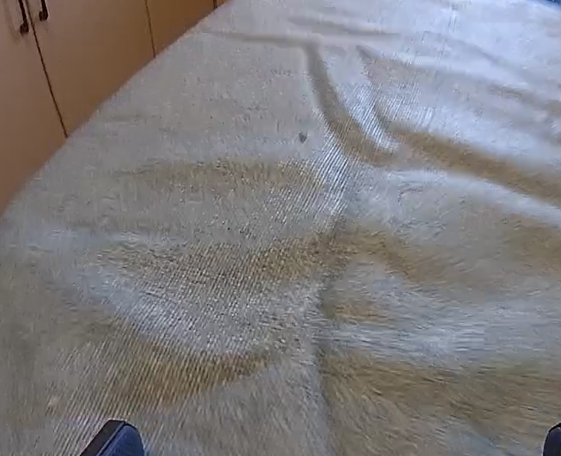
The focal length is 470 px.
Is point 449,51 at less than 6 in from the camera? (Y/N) N.
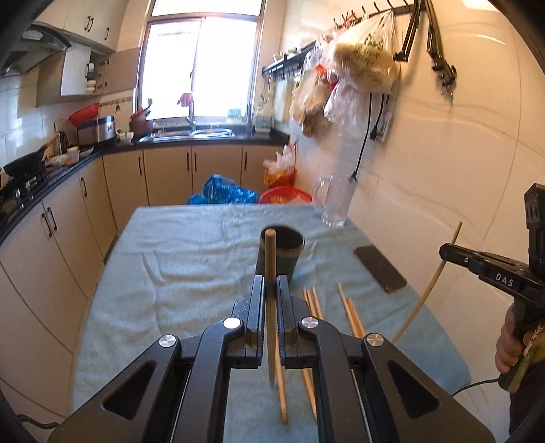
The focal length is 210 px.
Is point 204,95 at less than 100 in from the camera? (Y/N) Y.
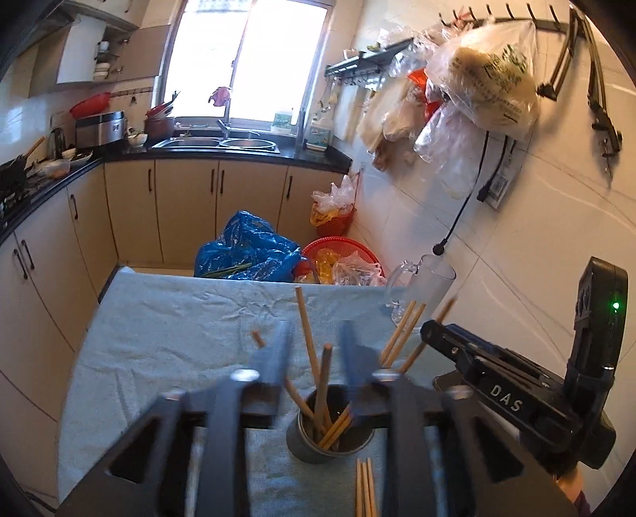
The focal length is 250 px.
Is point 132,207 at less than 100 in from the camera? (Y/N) Y.
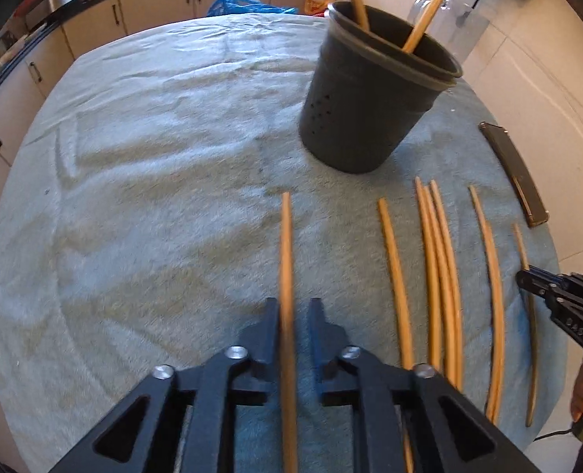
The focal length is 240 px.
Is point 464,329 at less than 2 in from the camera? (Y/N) N.
